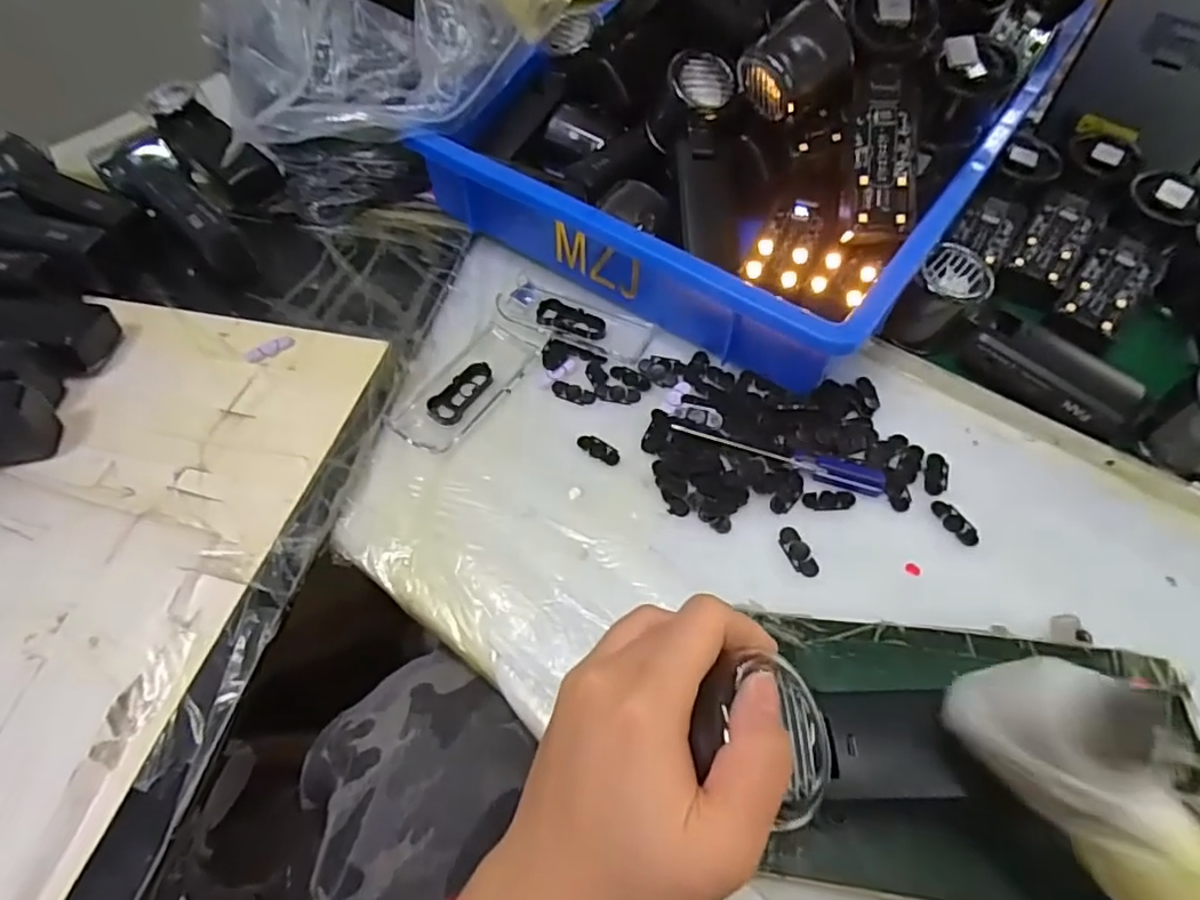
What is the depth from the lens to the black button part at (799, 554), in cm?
34.4
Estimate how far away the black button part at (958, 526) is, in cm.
35.3
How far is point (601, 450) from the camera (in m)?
0.385
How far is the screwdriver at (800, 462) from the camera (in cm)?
37.5
